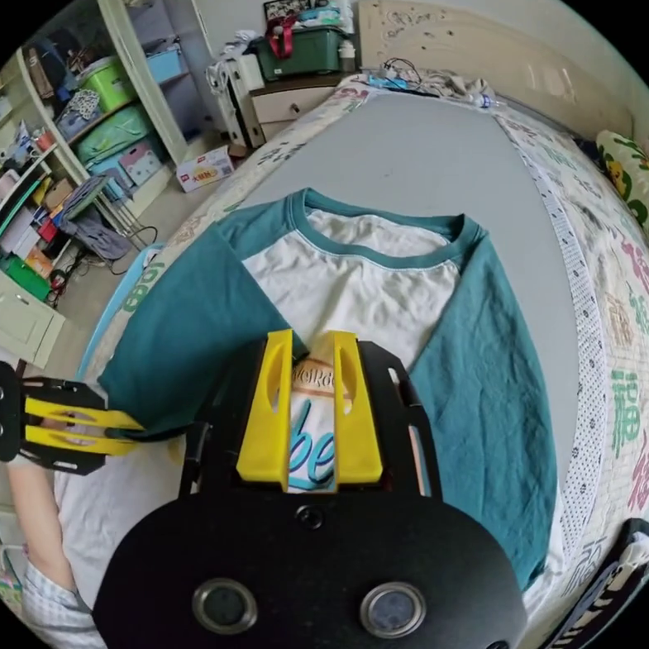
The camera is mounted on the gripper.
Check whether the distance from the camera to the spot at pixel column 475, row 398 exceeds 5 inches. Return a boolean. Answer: true
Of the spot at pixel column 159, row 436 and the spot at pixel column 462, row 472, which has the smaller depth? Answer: the spot at pixel column 462, row 472
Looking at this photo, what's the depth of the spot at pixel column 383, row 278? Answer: 10.4 inches
